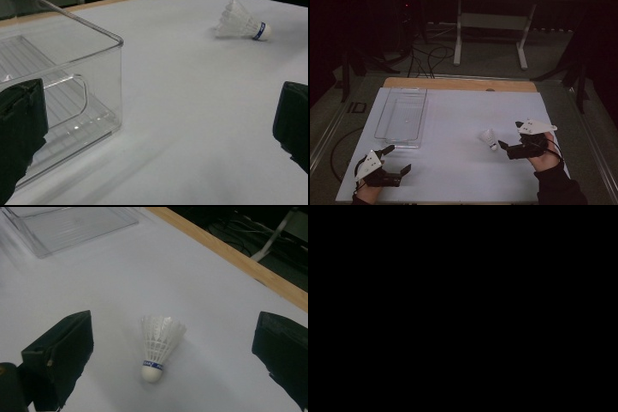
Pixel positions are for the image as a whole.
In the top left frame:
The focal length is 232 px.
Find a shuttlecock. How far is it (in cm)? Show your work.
Location: (240, 22)
Edges: (220, 16), (266, 39)
Size in the image = √((266 - 220)² + (39 - 16)²) = 51 px
Physical size ≈ 8.0 cm
Distance from the camera = focal length · physical size / size in the image = 232 · 8.0 / 51 = 36.4 cm
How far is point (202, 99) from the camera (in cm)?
23.5
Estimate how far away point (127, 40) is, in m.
0.35
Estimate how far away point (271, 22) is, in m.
0.44
